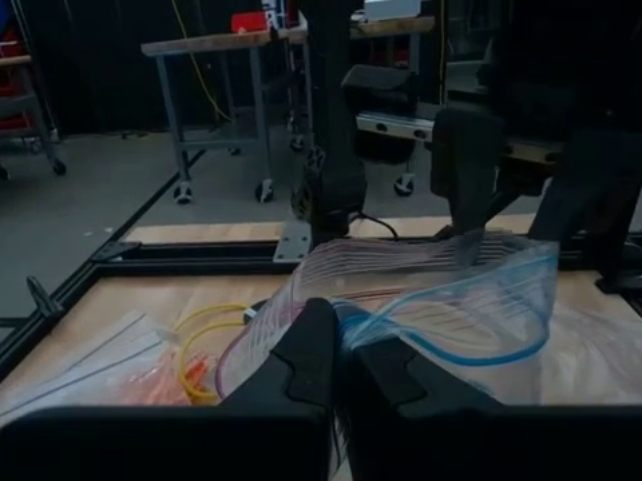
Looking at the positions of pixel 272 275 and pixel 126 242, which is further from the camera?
pixel 126 242

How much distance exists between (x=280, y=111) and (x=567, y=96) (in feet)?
12.202

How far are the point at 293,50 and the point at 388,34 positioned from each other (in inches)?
36.96

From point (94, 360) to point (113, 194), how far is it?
120.66 inches

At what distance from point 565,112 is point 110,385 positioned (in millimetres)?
419

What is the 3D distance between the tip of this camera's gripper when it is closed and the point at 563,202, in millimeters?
120

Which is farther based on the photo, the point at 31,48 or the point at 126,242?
the point at 31,48

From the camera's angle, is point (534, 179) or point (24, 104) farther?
point (24, 104)

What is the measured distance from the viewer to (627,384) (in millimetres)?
418

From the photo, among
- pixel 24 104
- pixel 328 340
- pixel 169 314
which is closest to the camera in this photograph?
pixel 328 340

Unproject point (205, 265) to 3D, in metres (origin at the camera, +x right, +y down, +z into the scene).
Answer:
(-0.176, 0.038, 0.648)

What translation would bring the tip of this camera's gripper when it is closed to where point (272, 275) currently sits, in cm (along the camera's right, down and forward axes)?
(-7.6, 3.2, 52.5)

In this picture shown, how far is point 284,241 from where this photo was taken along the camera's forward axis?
2.237 ft

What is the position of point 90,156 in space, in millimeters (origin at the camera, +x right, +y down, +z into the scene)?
(-2262, -819, 4101)

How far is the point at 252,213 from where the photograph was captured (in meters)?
2.668

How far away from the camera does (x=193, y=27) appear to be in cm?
399.5

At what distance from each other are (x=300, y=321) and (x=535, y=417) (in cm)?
6.0

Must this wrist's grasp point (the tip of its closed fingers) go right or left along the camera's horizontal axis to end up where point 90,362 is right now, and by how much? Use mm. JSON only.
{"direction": "left", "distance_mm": 240}

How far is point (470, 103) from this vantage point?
7.95 inches

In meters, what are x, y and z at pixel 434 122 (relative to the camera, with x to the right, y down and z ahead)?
(0.051, -0.053, 0.199)

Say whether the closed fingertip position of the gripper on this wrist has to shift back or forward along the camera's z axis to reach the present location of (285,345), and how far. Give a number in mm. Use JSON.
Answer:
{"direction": "back", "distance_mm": 31}

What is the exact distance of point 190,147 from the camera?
2971 millimetres

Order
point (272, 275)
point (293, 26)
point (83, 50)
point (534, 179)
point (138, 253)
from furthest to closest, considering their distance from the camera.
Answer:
point (83, 50) > point (293, 26) > point (138, 253) > point (272, 275) > point (534, 179)

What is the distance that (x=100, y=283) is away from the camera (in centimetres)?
64.3

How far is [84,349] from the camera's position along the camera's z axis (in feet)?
1.483

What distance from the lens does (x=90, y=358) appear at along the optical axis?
433 mm

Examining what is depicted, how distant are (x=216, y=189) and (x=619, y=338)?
9.408 ft
